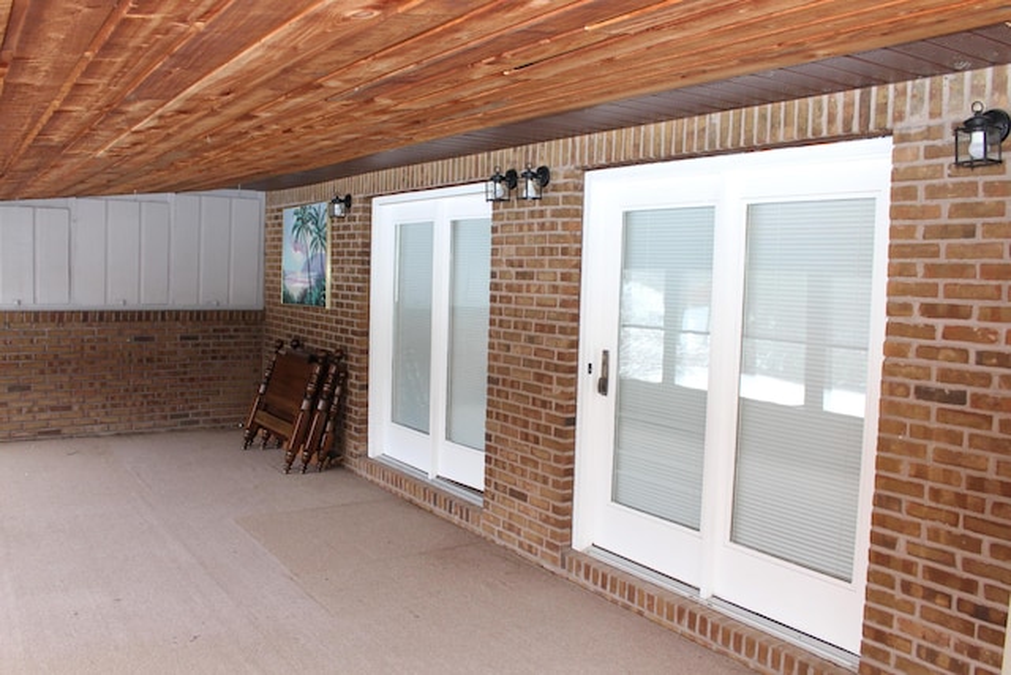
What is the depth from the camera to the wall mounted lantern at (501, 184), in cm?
523.8
